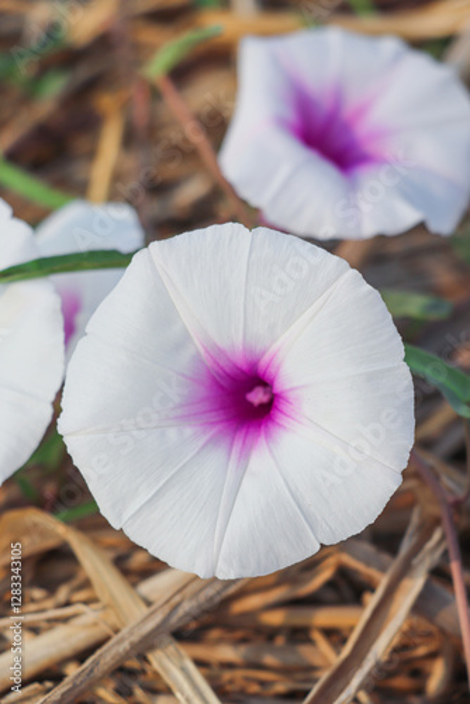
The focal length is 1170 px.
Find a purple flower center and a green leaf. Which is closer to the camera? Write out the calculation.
Purple flower center: pixel (235, 397), depth ≈ 23.3 cm
Green leaf: pixel (178, 51), depth ≈ 30.4 cm
Compare the depths: 23.3 < 30.4
Closer to the camera: purple flower center
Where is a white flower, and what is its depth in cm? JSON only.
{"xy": [239, 401], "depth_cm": 23.3}
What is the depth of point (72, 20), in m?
0.379
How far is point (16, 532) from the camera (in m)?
0.265
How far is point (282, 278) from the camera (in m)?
0.217
